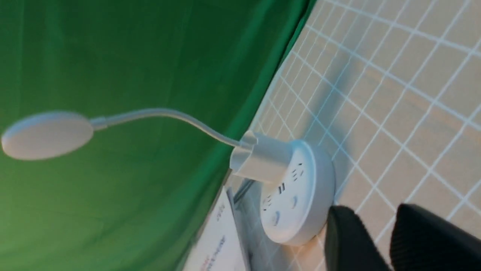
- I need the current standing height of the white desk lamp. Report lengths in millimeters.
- 329 millimeters.
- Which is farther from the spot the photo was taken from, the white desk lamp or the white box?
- The white box.
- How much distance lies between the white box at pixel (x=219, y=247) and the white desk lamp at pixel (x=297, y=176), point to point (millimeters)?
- 221 millimeters.
